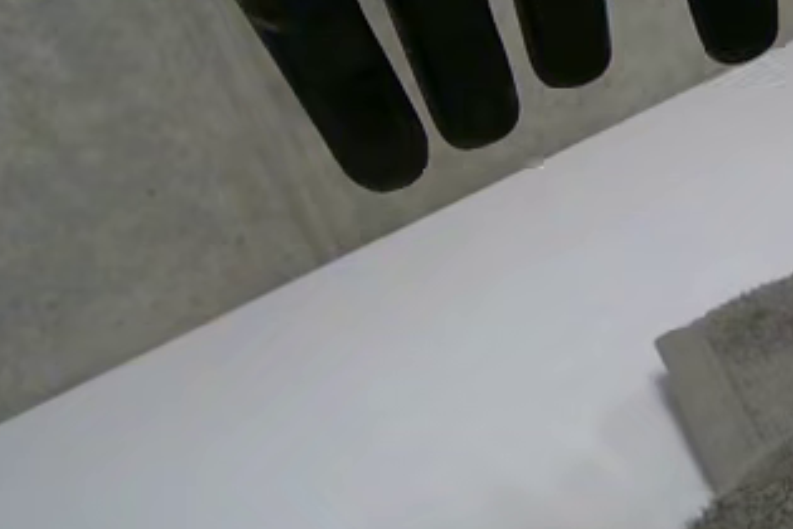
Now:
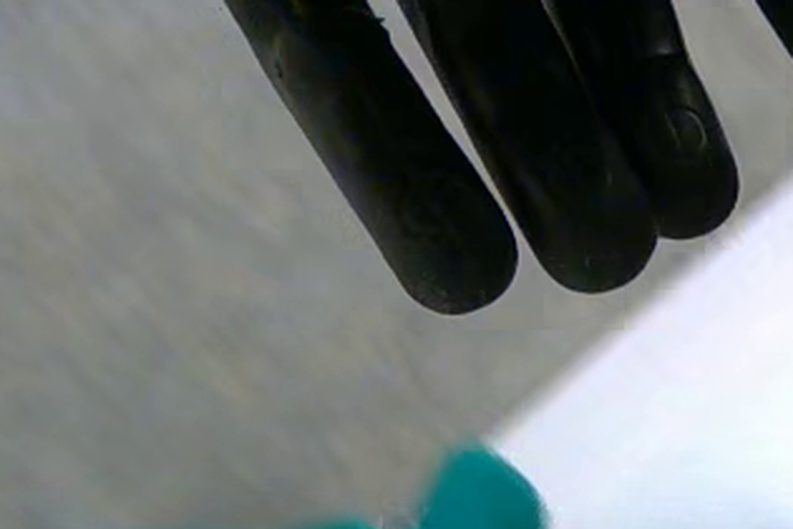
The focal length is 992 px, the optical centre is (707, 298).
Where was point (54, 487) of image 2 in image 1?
out of view
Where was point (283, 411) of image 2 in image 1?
out of view
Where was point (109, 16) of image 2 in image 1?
out of view
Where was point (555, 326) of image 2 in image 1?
[99, 316]
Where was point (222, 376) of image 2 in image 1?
out of view
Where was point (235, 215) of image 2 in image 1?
out of view
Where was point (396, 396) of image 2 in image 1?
out of view
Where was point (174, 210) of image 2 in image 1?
out of view
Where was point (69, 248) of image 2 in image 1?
out of view
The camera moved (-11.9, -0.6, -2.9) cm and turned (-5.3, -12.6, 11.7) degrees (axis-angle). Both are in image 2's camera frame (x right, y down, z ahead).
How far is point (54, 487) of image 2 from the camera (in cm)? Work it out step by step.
Match in image 1: out of view, so can't triangulate
Estimated depth: about 57.9 cm
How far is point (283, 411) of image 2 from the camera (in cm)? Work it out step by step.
Match in image 1: out of view, so can't triangulate
Estimated depth: about 62.2 cm
